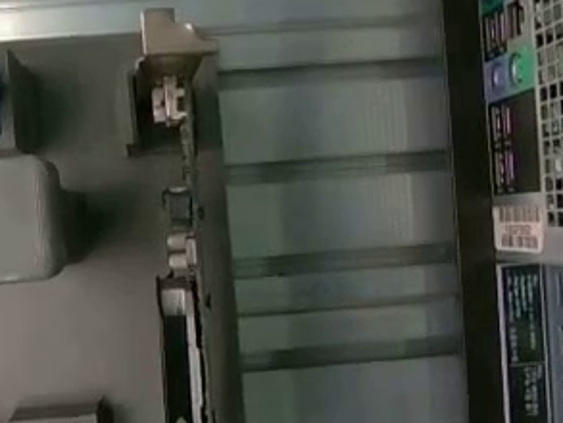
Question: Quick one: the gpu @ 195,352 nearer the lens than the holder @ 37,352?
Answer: yes

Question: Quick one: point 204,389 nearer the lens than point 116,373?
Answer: yes

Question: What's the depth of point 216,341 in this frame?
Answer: The camera is 31.3 cm from point 216,341.

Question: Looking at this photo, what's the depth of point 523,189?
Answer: Around 29.4 cm.

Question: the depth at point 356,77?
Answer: Its depth is about 32.7 cm.

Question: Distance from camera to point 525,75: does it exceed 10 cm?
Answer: yes

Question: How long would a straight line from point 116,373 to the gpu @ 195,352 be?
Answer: 8.5 cm or so.

